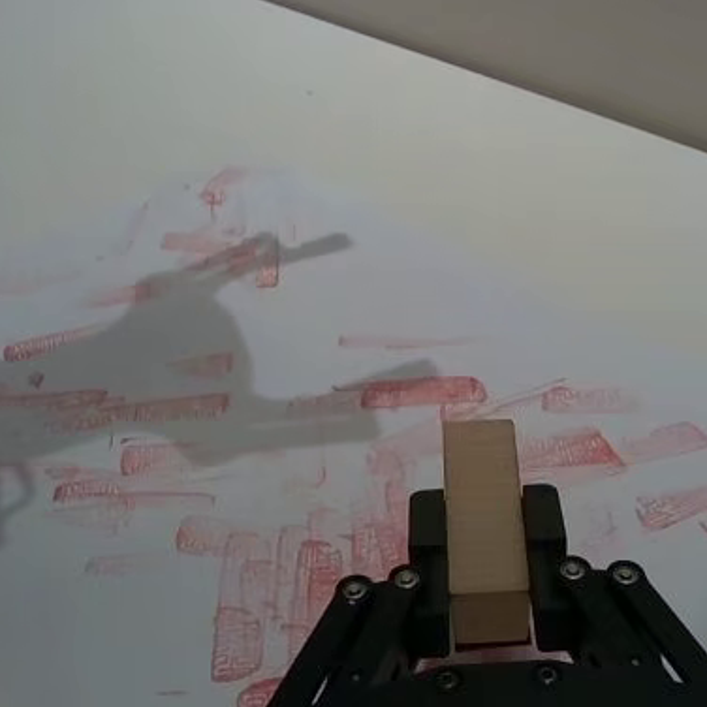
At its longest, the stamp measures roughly 49 millimeters.
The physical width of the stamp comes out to 17 millimeters.
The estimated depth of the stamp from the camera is 158 millimeters.
